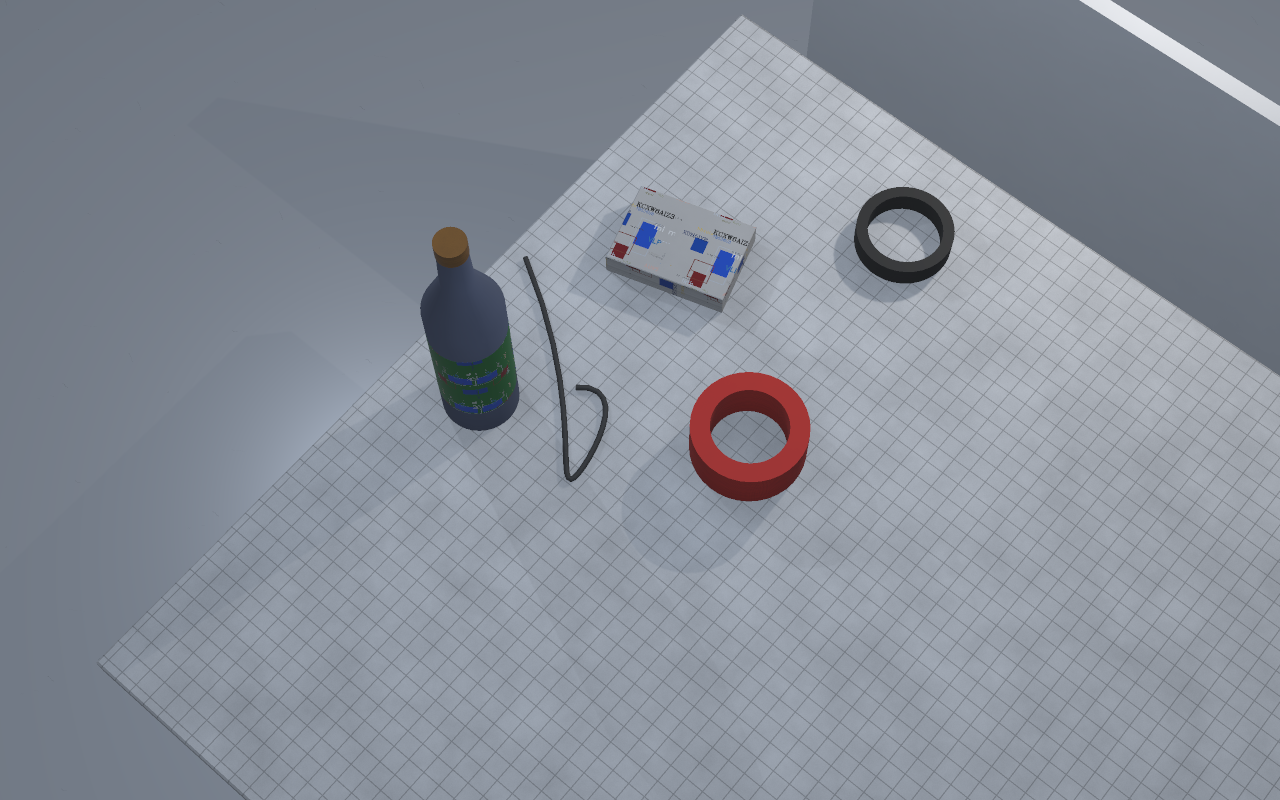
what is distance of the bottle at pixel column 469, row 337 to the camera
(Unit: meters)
From where the picture was taken, the bottle at pixel column 469, row 337 is about 1.6 m away.
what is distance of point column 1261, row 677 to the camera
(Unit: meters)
From where the picture was taken, point column 1261, row 677 is about 1.7 m away.
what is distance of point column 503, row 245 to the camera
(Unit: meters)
From where the picture was taken, point column 503, row 245 is about 2.6 m away.
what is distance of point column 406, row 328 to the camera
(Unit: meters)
From where the picture was taken, point column 406, row 328 is about 2.6 m away.
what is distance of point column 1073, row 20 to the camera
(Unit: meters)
From where the picture was taken, point column 1073, row 20 is about 1.9 m away.
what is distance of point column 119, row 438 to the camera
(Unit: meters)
From where the picture was taken, point column 119, row 438 is about 2.5 m away.
